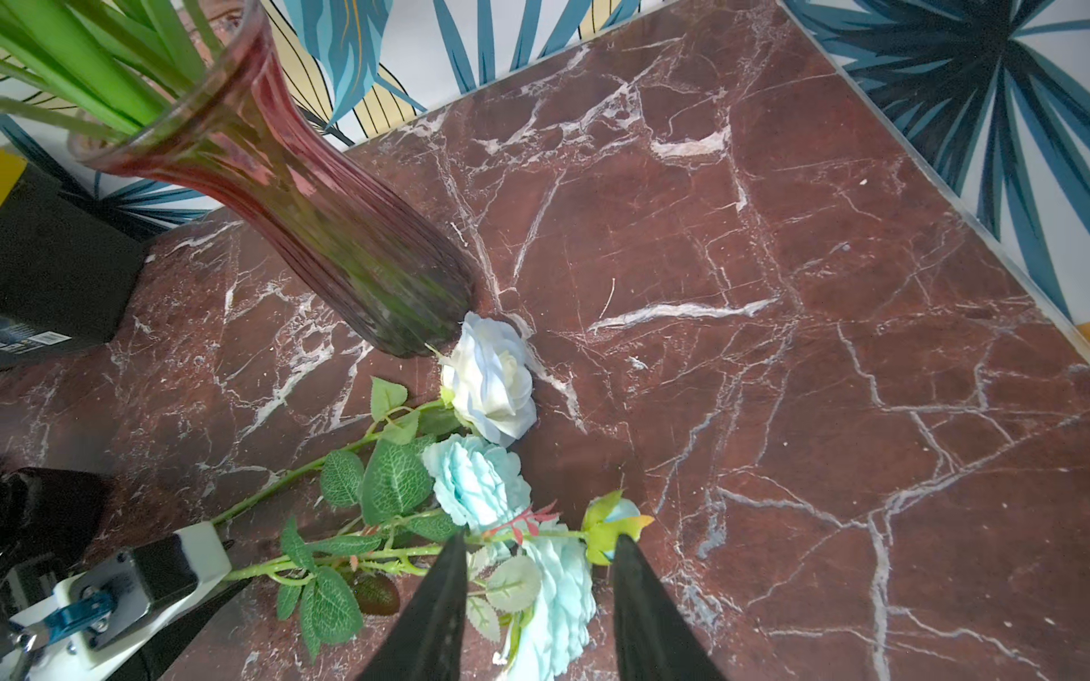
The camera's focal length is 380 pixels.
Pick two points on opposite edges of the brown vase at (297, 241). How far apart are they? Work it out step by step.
Real size: about 19.0 cm
Edge pixels: (182, 97), (386, 352)
Size in the image = sqrt((386 - 182)^2 + (352 - 97)^2) = 327 px
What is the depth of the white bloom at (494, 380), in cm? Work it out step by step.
Real size: about 6.0 cm
Edge pixels: (450, 356), (532, 400)
Size in the image = sqrt((532 - 450)^2 + (400 - 356)^2) = 93 px
Depth = focal length * real size / size in the image = 380 * 6.0 / 93 = 24.5 cm
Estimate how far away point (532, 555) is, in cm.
19.3
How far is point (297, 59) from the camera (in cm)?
43.7
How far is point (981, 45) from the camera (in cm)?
25.7
